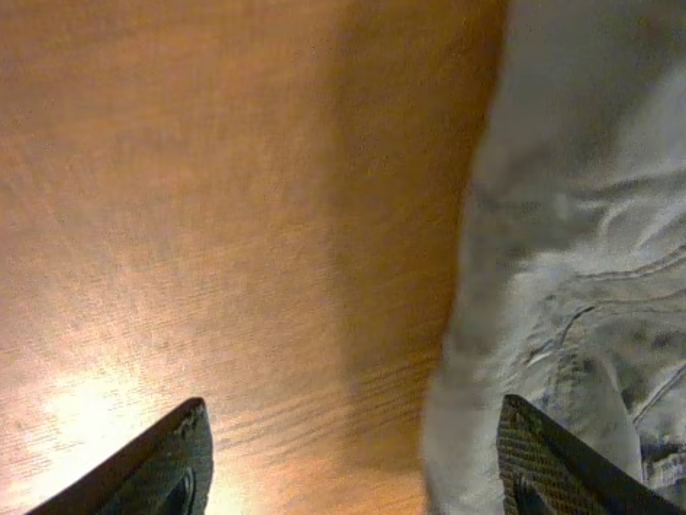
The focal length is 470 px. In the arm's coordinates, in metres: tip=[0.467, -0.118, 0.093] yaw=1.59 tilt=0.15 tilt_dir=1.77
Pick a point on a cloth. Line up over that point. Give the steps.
Cloth: at (635, 316)
Spot straight below the gripper: (317, 236)
Offset right in the picture ≈ 0.154 m
Offset up in the picture ≈ -0.052 m
Picture right, in the arm's axes = (cos(yaw), sin(yaw)) = (cos(1.59), sin(1.59)) = (-0.019, 1.000)
Picture up, in the arm's axes = (-sin(yaw), cos(yaw)) = (-1.000, -0.019)
Move = offset right × picture right + offset up × picture up = 0.154 × (-0.019, 1.000) + (-0.052) × (-1.000, -0.019) = (0.049, 0.155) m
Target = tip + move = (0.467, -0.118) + (0.049, 0.155) = (0.516, 0.037) m
Length of the move = √(0.049² + 0.155²) = 0.163 m
Lined up already (within 0.02 m)? 0.163 ≥ 0.02, so no
